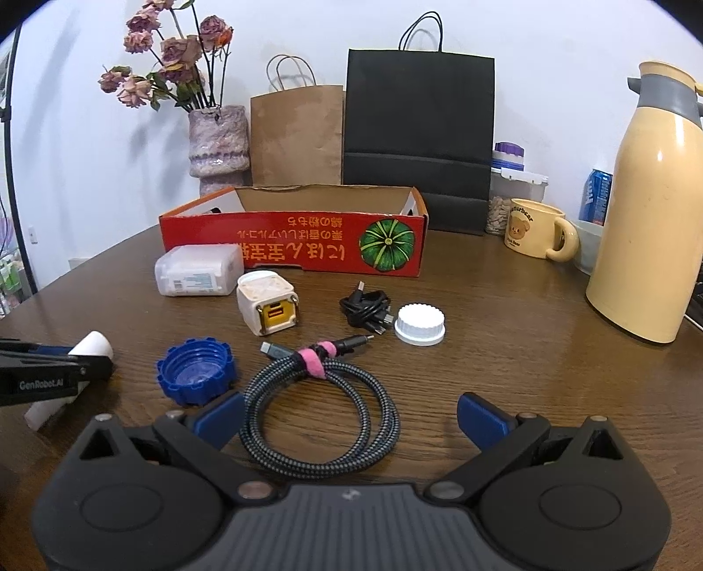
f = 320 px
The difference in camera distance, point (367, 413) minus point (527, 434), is 0.106 metres.
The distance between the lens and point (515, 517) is 0.045 metres.
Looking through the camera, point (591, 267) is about 0.388 metres away.
